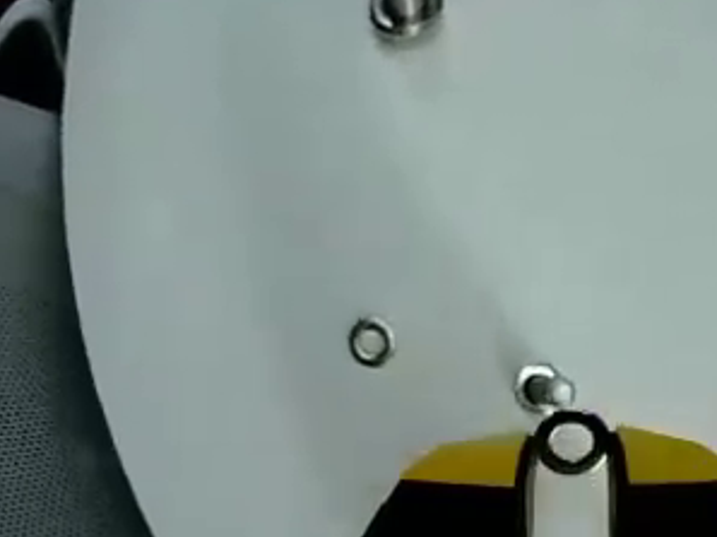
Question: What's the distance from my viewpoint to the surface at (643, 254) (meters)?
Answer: 0.185 m

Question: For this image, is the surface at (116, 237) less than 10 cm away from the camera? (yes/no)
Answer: No

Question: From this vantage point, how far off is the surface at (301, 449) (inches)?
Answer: 7.9 in

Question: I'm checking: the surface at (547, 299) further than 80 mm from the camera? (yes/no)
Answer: Yes

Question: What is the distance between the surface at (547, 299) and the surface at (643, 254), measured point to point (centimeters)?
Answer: 4.6 cm

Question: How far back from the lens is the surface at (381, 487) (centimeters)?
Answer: 19.1 cm

